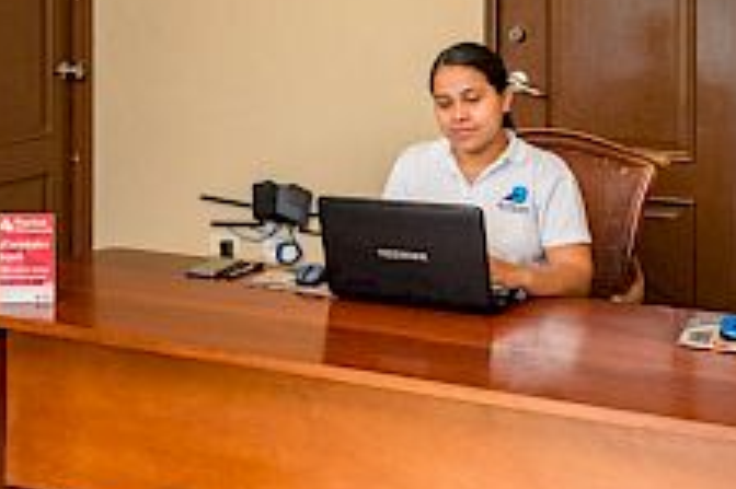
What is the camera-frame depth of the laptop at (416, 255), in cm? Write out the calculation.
Opposite edges: (325, 281), (514, 295)
True span across the view ≈ 35.9 cm
Span in pixels = √((514 - 325)² + (295 - 281)²) = 190 px
Focal length ≈ 1560 px
Distance = focal length · true span / span in pixels = 1560 · 35.9 / 190 = 294.8 cm
